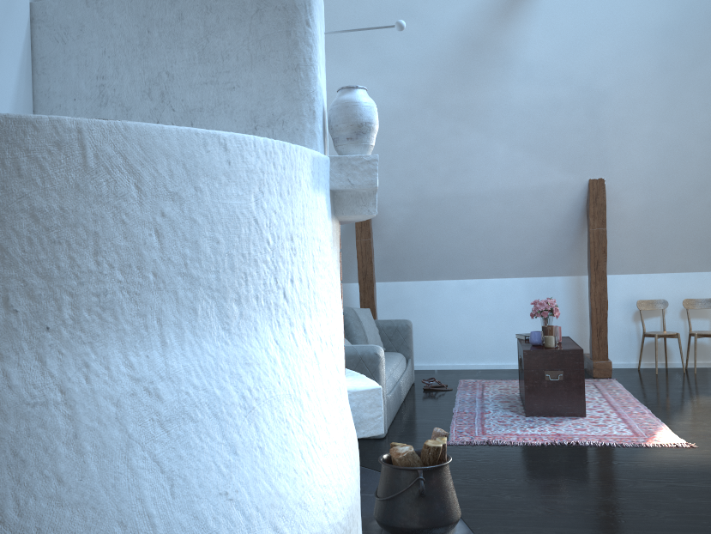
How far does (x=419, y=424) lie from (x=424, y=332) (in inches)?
108

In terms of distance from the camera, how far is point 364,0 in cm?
622

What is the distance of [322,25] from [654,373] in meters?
5.68

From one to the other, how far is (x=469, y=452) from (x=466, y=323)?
3.52 metres

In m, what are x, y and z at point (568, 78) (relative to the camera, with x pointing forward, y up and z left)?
(6.51, 1.60, -1.80)

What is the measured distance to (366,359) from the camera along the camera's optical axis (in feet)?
16.6

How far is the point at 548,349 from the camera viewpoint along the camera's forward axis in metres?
5.62

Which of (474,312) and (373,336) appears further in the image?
(474,312)

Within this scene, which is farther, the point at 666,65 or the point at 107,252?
the point at 666,65

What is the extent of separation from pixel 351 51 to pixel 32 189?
4.97 metres

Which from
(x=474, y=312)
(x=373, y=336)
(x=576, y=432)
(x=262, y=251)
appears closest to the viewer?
(x=262, y=251)

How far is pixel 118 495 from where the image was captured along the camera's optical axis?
1.78 m

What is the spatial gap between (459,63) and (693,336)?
3710 millimetres

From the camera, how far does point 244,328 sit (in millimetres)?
2294

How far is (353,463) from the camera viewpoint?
2712 mm

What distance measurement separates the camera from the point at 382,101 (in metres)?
6.82

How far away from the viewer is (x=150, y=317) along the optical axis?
6.79 feet

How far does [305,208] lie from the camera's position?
104 inches

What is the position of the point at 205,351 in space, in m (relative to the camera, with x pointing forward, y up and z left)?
(2.15, -0.24, 0.43)

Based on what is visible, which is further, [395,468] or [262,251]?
[395,468]

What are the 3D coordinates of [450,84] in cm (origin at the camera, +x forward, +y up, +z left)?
(665, 159, -83)

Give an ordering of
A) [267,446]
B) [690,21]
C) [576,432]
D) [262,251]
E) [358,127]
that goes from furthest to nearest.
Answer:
[690,21]
[576,432]
[358,127]
[262,251]
[267,446]

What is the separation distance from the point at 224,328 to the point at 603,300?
19.0 feet
